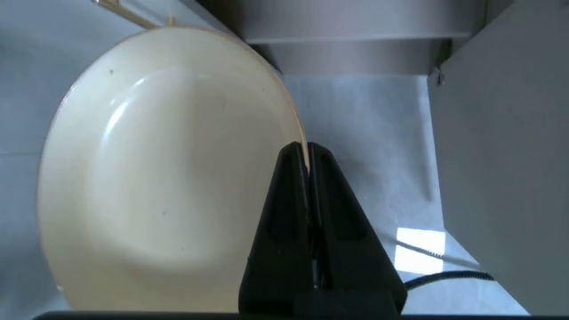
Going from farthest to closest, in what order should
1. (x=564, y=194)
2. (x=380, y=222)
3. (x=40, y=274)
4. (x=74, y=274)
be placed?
(x=380, y=222)
(x=40, y=274)
(x=564, y=194)
(x=74, y=274)

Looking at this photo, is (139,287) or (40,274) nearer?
(139,287)

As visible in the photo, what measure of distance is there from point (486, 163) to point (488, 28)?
0.181m

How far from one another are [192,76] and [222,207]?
3.03 inches

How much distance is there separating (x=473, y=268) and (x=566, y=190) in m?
0.703

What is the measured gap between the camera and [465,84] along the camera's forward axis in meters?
0.444

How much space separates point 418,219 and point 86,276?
2.873 ft

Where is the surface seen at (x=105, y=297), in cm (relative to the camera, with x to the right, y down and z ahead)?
(-8.9, 6.9, 14.4)

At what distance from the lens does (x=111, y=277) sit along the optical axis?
0.495ft

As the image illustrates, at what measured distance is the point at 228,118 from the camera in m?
0.165

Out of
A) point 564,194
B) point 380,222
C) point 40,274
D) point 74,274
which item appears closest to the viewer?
point 74,274

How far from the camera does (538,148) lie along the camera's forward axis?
291mm

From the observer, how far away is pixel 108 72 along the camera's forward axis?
0.525 feet

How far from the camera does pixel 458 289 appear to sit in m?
0.850

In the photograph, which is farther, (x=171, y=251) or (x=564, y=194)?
(x=564, y=194)

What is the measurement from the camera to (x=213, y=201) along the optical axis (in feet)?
0.546

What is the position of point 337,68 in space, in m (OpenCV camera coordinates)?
(0.139, -0.235, 0.748)

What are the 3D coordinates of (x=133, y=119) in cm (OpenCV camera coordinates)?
(-8.9, -2.4, 17.2)

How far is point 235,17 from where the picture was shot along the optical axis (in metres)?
0.523

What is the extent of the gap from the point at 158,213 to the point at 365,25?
44.5 centimetres

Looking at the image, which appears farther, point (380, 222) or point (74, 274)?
point (380, 222)

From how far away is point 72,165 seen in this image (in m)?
0.159

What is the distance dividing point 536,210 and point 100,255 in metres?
0.404
